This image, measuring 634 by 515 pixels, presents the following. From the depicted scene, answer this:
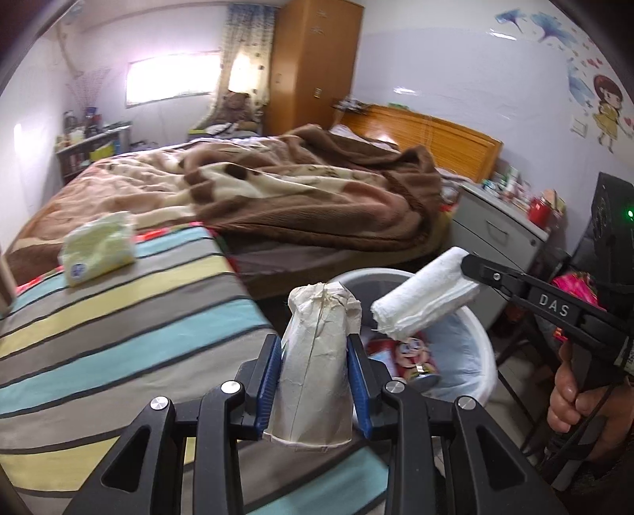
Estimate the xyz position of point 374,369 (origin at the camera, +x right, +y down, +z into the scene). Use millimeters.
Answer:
(24, 37, 92)

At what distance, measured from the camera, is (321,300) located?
0.121m

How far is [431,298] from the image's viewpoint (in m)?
0.193

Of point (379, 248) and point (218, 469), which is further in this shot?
point (379, 248)

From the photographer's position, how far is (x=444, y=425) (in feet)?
0.198

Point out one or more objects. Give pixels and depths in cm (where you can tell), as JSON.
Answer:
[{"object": "striped table", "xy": [119, 337], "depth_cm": 20.1}, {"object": "crumpled paper wad", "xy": [317, 369], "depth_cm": 10.2}, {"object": "rolled white tissue", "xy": [424, 303], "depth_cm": 19.4}, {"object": "wooden wardrobe", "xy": [313, 63]}, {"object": "white bin", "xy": [482, 341], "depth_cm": 25.7}, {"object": "unmade bed", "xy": [277, 198], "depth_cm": 65.2}]

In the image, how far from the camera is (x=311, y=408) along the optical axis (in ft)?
0.314

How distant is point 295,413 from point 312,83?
2177 mm

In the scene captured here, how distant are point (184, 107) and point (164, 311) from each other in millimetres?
2558

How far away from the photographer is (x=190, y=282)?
11.20 inches

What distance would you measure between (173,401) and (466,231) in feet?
3.317

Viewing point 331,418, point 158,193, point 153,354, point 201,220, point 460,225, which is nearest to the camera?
point 331,418

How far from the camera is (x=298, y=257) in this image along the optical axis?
561 millimetres

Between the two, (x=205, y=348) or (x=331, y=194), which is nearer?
(x=205, y=348)

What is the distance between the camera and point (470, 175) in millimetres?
997

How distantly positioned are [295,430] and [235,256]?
0.443 metres

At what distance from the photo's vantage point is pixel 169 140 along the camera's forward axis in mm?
1867

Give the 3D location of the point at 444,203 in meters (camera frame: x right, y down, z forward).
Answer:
(0.566, -0.327, 0.917)
